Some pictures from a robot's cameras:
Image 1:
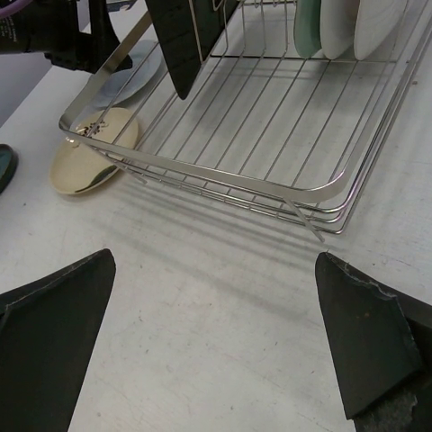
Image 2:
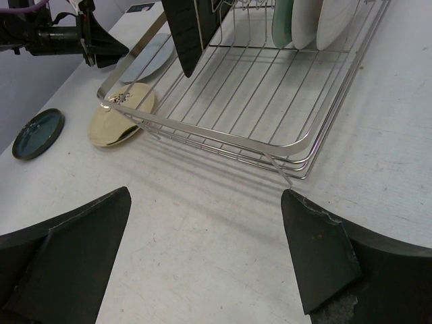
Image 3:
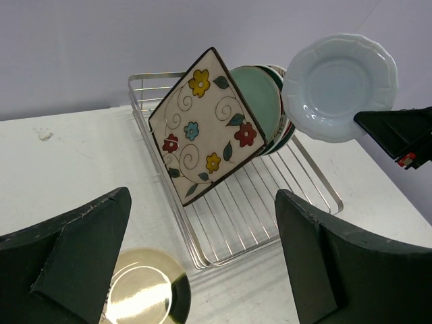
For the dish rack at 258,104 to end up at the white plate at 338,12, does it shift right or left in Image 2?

Right

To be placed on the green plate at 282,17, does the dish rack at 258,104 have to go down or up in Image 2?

Up

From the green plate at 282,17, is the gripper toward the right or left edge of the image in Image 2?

Left

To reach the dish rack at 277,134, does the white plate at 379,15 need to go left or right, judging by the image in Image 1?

Left

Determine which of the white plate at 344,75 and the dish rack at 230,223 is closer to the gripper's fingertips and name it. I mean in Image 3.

The white plate

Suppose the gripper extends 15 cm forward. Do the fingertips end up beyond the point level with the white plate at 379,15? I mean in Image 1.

No

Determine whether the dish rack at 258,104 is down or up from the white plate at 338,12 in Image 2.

Down

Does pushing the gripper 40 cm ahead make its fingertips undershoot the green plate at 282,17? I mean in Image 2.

No

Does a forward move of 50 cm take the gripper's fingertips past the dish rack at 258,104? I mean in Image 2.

Yes

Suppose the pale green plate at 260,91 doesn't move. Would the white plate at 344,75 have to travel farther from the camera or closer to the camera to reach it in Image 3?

Farther

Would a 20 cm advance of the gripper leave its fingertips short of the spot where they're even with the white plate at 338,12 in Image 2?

Yes

